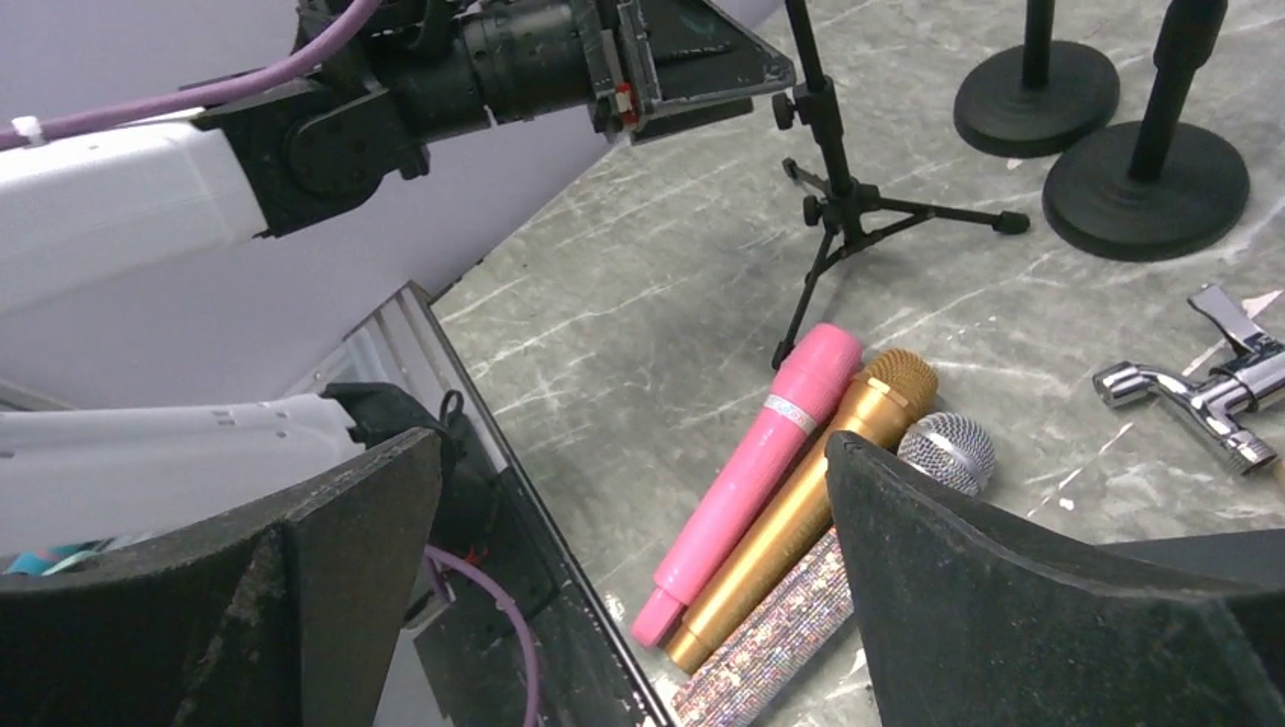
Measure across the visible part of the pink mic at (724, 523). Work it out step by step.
Actual span ≈ 23.1 cm
Edge pixels: (650, 645), (842, 331)
Span in pixels = sqrt((842 - 650)^2 + (645 - 331)^2) = 368 px
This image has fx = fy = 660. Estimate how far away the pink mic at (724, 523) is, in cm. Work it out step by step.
Distance from the camera = focal length * actual span / span in pixels = 660 * 23.1 / 368 = 41.4 cm
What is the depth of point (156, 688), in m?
0.07
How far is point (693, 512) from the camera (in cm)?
45.0
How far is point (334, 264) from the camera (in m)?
0.65
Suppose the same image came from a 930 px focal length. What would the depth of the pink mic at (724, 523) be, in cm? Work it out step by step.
Distance from the camera = focal length * actual span / span in pixels = 930 * 23.1 / 368 = 58.4 cm
